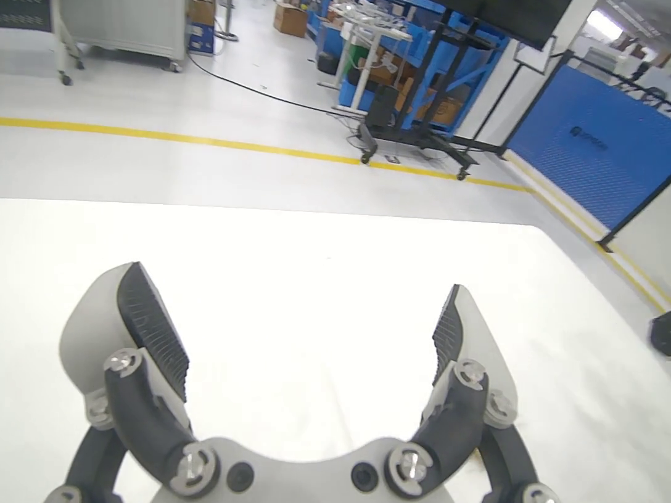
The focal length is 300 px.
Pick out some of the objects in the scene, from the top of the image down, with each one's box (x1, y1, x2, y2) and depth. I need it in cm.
1. cardboard box: [274, 2, 308, 37]; 468.5 cm
2. white desk: [318, 4, 413, 117]; 278.2 cm
3. black tv stand: [357, 9, 495, 181]; 253.4 cm
4. blue box: [188, 23, 215, 55]; 298.6 cm
5. cardboard box: [395, 78, 463, 126]; 276.5 cm
6. blue plastic bin: [339, 78, 375, 110]; 294.7 cm

